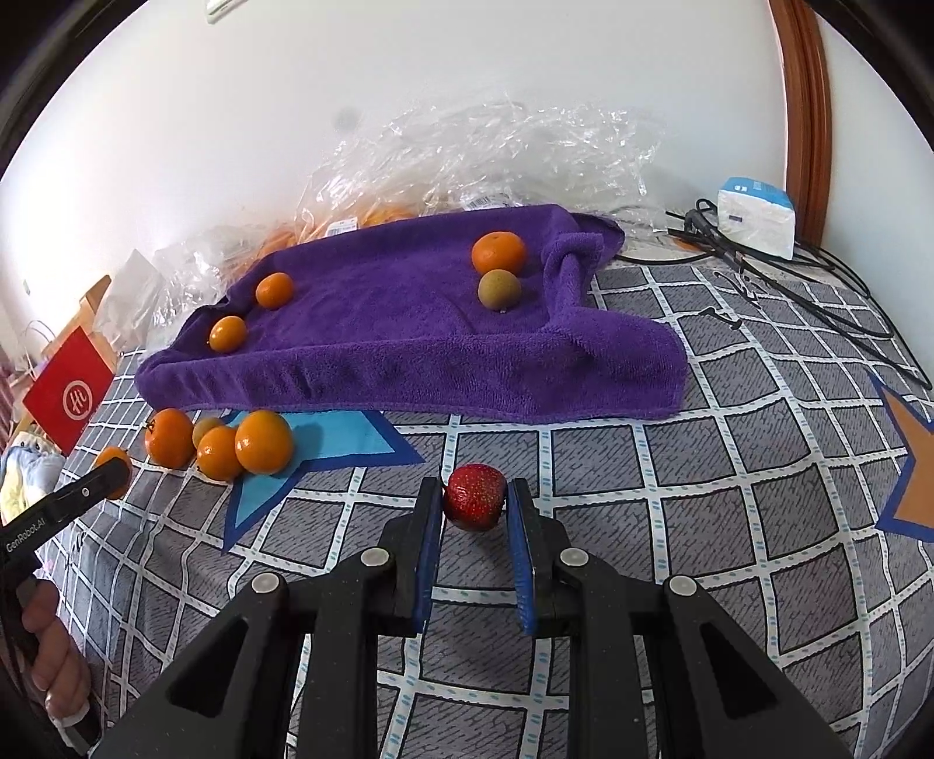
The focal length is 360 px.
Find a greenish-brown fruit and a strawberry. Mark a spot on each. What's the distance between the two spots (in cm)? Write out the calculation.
Greenish-brown fruit: pixel (499, 289), depth ≈ 21.5 cm
Strawberry: pixel (474, 495), depth ≈ 11.4 cm
Difference in the image plane ≈ 10.0 cm
Depth difference = 21.5 − 11.4 = 10.1 cm
Distance = √(difference in the image plane² + depth difference²) = √(10.0² + 10.1²) = 14.2 cm
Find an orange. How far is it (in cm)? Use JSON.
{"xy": [497, 252], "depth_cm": 24.2}
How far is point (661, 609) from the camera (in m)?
0.062
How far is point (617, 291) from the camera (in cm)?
23.1
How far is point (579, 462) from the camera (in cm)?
14.5
